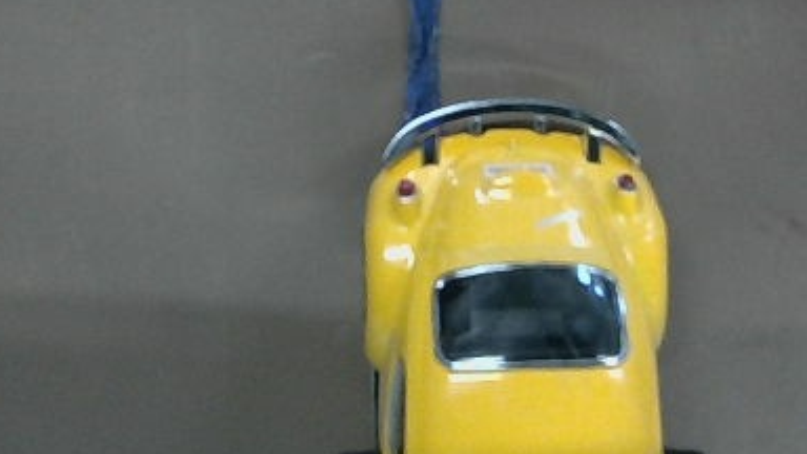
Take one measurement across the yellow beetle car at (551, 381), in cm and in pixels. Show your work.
Actual span ≈ 4.1 cm
Edges: (377, 381), (656, 381)
Span in pixels = 656 - 377 = 279 px
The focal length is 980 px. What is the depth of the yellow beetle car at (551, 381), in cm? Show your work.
Depth = focal length × actual span / span in pixels = 980 × 4.1 / 279 = 14.4 cm
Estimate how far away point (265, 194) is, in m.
0.17
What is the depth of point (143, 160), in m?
0.17
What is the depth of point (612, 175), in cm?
14.9
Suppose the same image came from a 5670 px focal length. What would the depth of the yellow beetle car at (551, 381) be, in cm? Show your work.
Depth = focal length × actual span / span in pixels = 5670 × 4.1 / 279 = 83.3 cm
